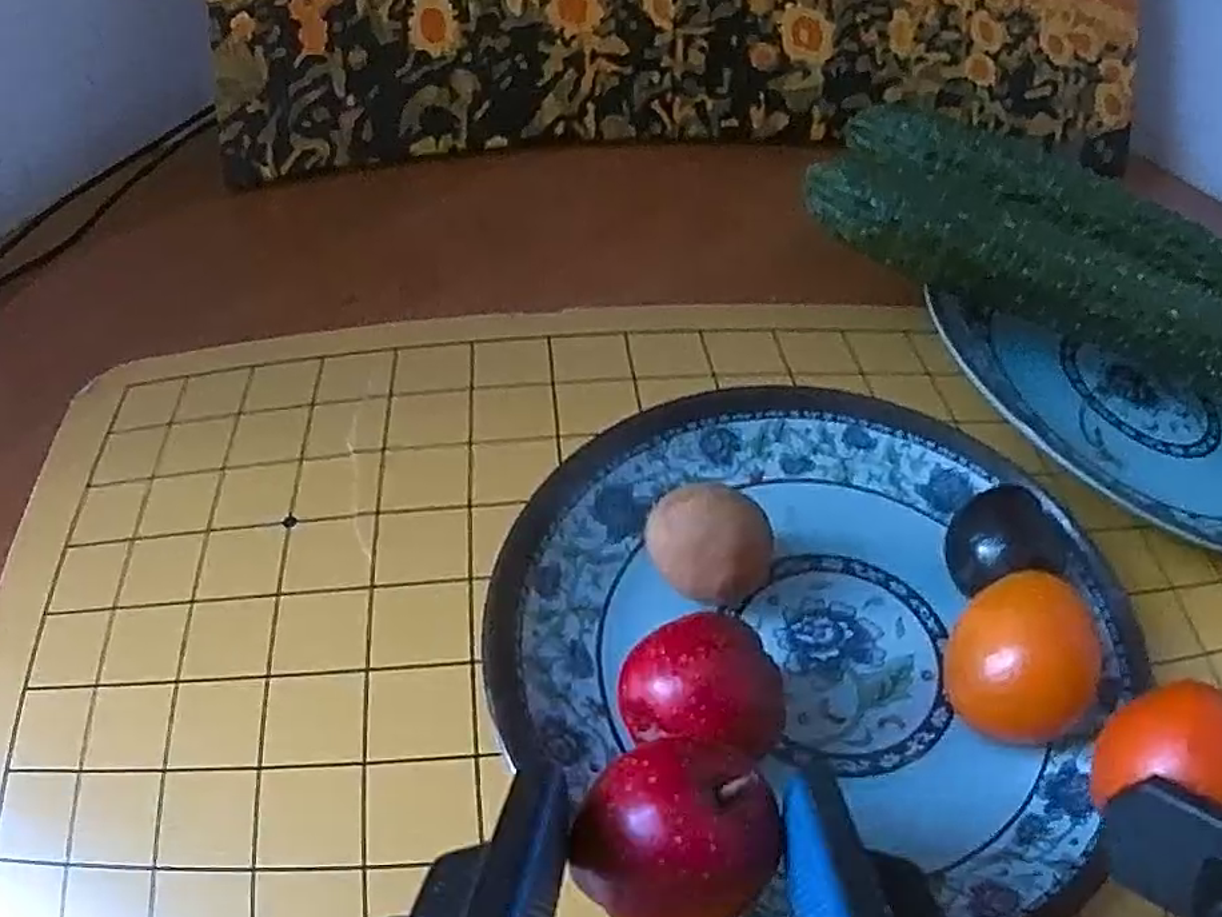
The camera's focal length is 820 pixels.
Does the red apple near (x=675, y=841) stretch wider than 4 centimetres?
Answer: No.
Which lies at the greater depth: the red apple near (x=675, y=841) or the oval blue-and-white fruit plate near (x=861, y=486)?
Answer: The oval blue-and-white fruit plate.
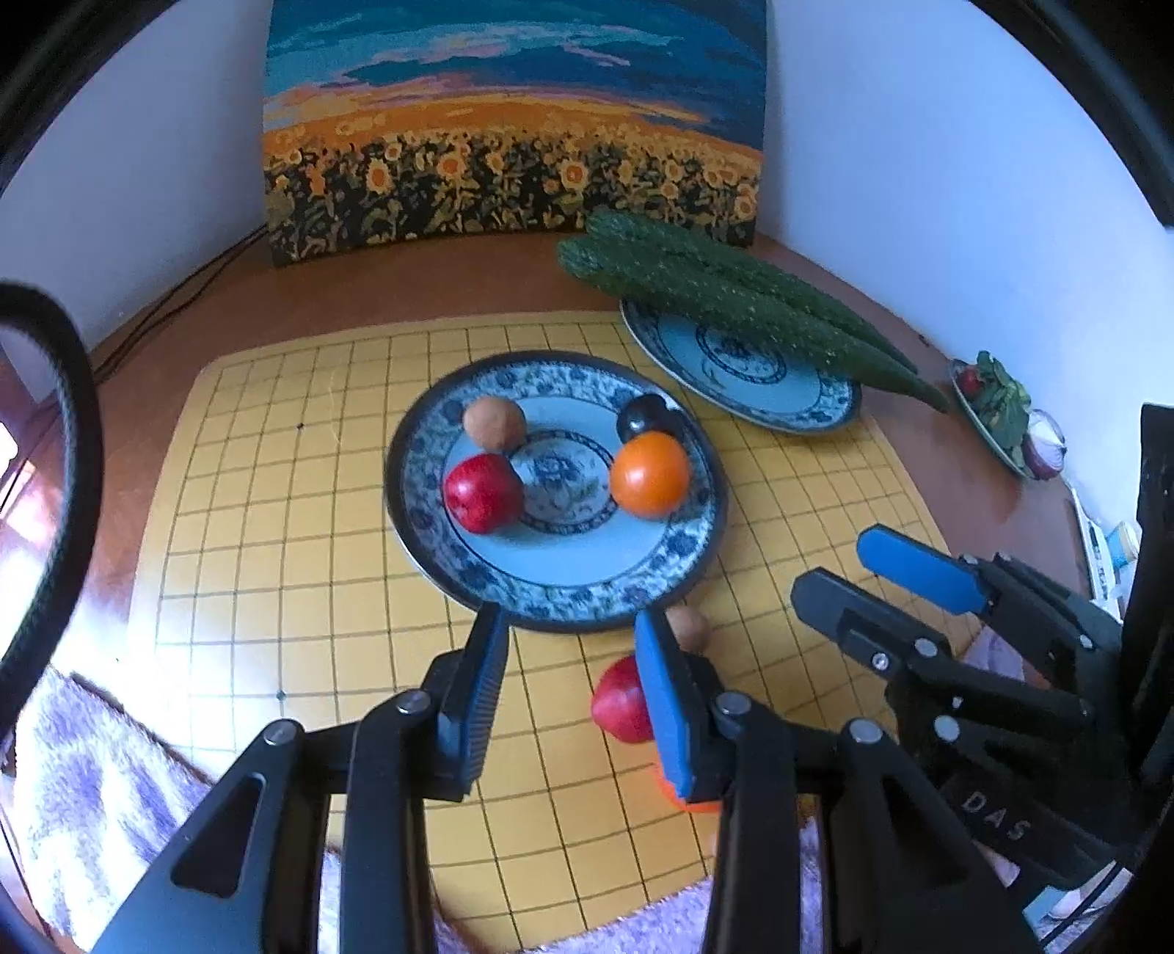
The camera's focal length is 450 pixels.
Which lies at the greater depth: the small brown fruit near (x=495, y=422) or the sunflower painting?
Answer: The sunflower painting.
